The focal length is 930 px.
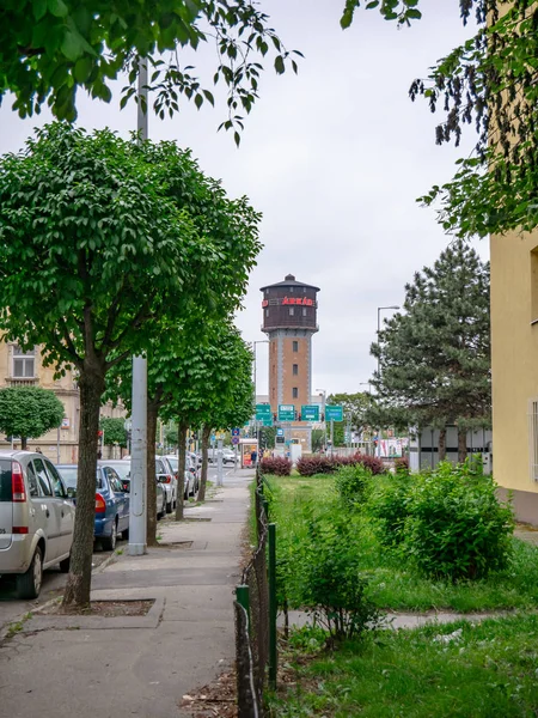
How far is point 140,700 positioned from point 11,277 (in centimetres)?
463

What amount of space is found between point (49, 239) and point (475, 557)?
558 cm

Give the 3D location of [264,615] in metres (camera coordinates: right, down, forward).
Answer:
(-0.03, 1.60, 5.79)

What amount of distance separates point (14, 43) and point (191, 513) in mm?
23253

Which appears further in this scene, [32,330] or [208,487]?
[208,487]

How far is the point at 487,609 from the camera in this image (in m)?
8.94

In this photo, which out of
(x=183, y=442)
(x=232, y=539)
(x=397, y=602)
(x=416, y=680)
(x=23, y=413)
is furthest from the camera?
(x=23, y=413)

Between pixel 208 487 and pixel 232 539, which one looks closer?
pixel 232 539

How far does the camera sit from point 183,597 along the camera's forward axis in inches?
404

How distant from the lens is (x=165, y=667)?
6.84 meters

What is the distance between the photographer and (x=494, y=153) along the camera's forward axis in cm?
911

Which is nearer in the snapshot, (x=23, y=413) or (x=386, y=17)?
(x=386, y=17)

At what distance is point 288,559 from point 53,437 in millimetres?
56131

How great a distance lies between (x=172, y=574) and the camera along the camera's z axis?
12531 mm

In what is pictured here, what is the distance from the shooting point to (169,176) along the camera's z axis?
1093cm

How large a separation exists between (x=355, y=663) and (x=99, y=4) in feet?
15.8

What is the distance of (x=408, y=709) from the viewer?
5727 mm

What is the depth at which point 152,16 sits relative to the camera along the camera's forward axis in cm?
429

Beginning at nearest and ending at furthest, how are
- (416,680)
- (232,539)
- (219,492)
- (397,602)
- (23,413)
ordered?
(416,680), (397,602), (232,539), (219,492), (23,413)

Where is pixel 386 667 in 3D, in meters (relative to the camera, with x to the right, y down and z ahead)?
(0.84, 2.20, 6.61)

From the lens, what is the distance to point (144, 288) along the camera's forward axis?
9898 millimetres

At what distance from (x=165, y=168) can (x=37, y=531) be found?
4.54 meters

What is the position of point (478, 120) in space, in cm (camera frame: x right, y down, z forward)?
(186, -212, 823)
